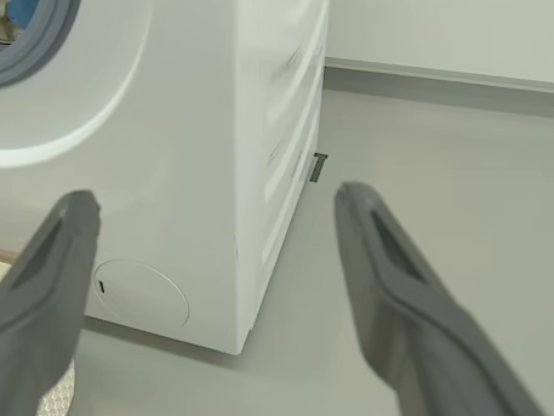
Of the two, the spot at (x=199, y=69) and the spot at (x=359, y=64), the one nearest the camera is the spot at (x=199, y=69).
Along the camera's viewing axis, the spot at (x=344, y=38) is 109 cm out.
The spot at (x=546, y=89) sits 110 cm from the camera.
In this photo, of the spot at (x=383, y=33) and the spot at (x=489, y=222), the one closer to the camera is the spot at (x=489, y=222).
